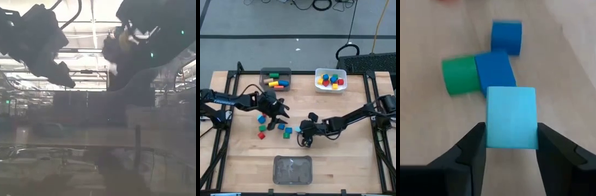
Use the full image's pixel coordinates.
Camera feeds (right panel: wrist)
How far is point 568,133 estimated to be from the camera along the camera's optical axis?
5.91 inches

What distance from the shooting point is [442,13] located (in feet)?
0.715

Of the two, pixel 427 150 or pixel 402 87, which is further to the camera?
pixel 402 87

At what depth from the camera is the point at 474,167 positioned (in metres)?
0.068

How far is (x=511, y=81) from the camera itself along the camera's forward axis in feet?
0.492

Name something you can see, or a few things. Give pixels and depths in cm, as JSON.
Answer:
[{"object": "green block", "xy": [460, 75], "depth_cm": 15.4}, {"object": "dark blue block", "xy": [494, 69], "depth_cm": 15.4}, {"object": "light blue cube", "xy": [510, 117], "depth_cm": 9.9}]

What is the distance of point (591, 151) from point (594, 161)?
96mm

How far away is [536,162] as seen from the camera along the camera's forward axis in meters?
0.140

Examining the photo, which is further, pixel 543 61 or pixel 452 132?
pixel 543 61

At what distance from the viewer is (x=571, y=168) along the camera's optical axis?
63mm

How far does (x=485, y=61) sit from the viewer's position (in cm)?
15.7

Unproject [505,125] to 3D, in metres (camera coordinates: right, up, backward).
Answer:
(0.004, -0.015, -0.098)

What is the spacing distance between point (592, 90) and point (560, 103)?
0.035 metres

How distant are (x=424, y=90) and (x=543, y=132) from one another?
0.126 meters

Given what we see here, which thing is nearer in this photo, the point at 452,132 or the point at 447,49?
the point at 452,132

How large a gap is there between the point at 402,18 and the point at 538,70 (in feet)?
0.583

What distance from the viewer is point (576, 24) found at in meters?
0.207

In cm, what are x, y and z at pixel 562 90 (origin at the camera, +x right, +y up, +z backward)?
(6.2, 0.7, -16.9)
